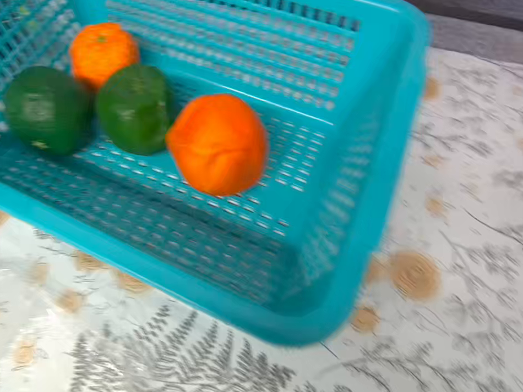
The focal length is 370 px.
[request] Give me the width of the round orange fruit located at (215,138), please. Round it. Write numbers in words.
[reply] seven centimetres
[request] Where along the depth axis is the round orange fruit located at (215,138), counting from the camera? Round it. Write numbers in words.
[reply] twenty-eight centimetres
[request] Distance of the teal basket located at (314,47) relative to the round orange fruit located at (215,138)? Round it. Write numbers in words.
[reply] thirteen centimetres
